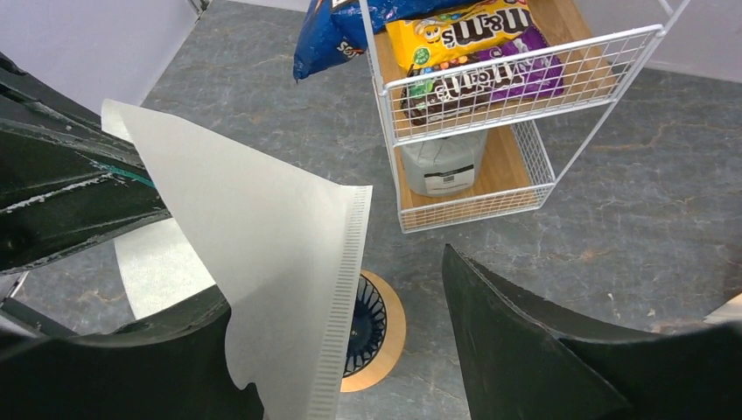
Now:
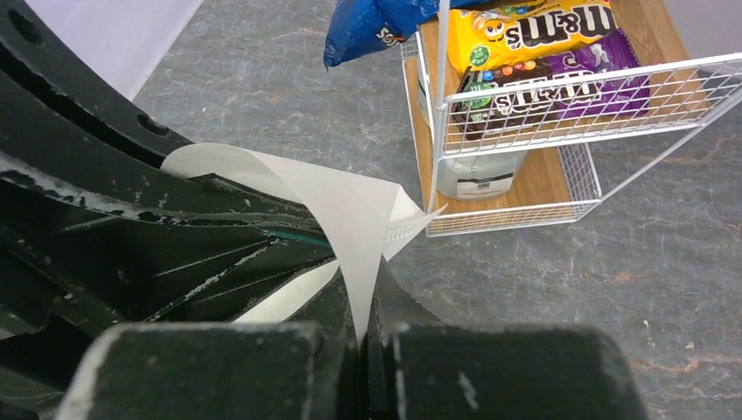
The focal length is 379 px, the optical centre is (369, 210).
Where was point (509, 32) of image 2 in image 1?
[445, 34]
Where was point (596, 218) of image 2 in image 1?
[557, 204]
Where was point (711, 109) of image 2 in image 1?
[617, 85]
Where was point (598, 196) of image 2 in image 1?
[553, 179]
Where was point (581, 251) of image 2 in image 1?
[546, 235]
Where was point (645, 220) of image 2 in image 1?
[602, 202]
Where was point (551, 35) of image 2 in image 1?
[480, 34]
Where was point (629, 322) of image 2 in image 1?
[595, 296]
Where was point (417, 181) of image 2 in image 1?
[392, 183]
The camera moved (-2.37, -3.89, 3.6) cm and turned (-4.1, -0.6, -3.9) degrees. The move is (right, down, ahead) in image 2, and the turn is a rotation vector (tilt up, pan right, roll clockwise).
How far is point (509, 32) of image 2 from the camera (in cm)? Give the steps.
Same point in image 1: (445, 34)
Lens distortion: small
Corrected for the turn = (445, 34) rotated by (4.1, 0.6, 3.9) degrees = (465, 5)
Shift in x = 465 - 509 = -44 px
Pixels from centre = 465 - 369 = 96 px
Depth = (focal length × move right - pixels from centre × move ahead) / shift = (379 × (-2.37) - 96 × 3.6) / (-44) = (-898.23 - 345.6) / (-44) = -1243.83 / (-44) = 28.3 cm
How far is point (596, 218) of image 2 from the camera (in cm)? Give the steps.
Same point in image 1: (557, 204)
Lens distortion: small
Corrected for the turn = (557, 204) rotated by (4.1, 0.6, 3.9) degrees = (563, 190)
Shift in x = 563 - 596 = -33 px
Pixels from centre = 563 - 369 = 194 px
Depth = (focal length × move right - pixels from centre × move ahead) / shift = (379 × (-2.37) - 194 × 3.6) / (-33) = (-898.23 - 698.4) / (-33) = -1596.63 / (-33) = 48.4 cm
